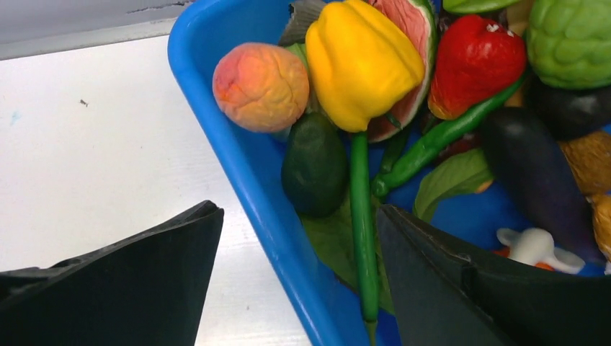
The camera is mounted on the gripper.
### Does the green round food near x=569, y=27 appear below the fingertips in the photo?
no

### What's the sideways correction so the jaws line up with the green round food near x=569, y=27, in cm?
right: 15.0 centimetres

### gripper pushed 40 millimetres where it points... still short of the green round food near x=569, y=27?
yes

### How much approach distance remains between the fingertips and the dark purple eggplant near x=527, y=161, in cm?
6.8 centimetres

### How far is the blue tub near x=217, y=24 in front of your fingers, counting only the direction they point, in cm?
15.8 centimetres

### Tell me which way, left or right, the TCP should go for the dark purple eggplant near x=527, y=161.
right

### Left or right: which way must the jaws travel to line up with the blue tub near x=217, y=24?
left

